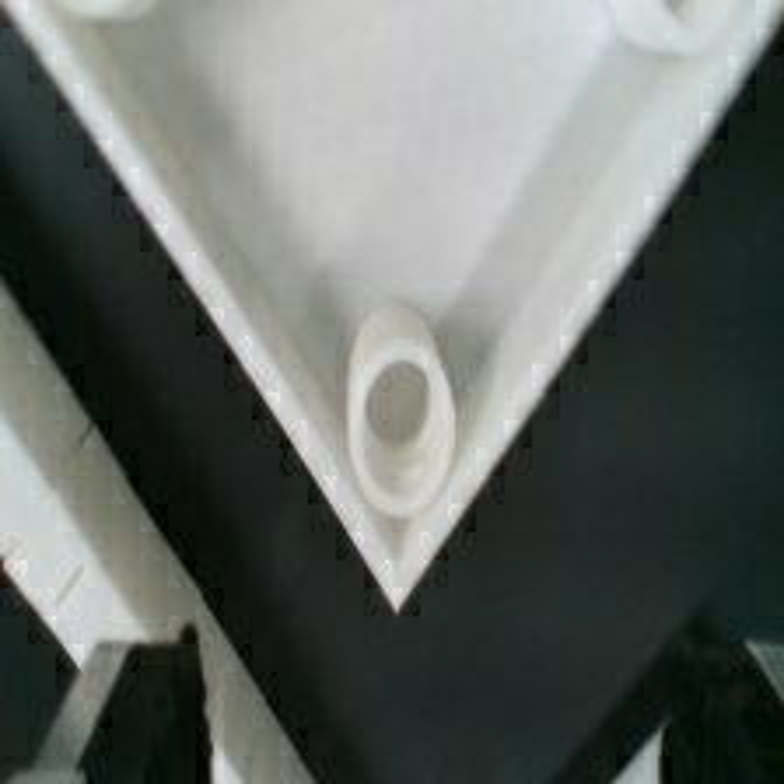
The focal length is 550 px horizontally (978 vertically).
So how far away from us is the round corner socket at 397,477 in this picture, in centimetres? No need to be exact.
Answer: 18
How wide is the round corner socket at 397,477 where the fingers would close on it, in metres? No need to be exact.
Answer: 0.03
